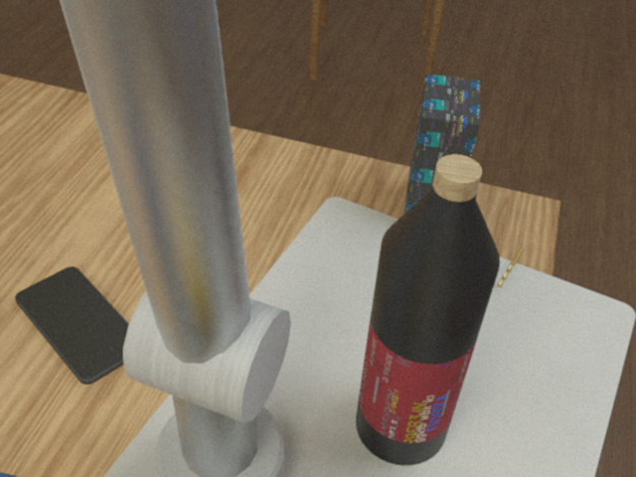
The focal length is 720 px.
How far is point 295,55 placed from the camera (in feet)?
8.354

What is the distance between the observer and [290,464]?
0.657 meters

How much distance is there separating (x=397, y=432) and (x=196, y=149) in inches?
14.56

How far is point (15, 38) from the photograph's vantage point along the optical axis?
254.1 cm

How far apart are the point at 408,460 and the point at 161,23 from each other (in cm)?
48.5

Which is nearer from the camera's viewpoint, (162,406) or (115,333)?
(162,406)

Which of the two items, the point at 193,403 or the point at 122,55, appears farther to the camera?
the point at 193,403

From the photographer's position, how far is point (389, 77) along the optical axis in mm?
2470

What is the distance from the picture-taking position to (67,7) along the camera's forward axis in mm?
295

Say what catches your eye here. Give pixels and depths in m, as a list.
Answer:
- bottle (425, 317): 0.517 m
- phone (77, 323): 0.752 m
- box (442, 129): 0.783 m

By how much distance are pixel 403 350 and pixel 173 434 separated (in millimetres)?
227

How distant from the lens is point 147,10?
0.940 ft

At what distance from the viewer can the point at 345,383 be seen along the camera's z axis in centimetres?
72.3

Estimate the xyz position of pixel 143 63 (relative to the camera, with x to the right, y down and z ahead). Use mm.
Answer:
(-73, -73, 304)

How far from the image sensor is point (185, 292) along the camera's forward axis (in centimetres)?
42.6

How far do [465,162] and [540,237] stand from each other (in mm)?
448

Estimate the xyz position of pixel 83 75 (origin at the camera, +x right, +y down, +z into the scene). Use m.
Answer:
(-0.106, -0.074, 0.329)

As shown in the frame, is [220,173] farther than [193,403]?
No
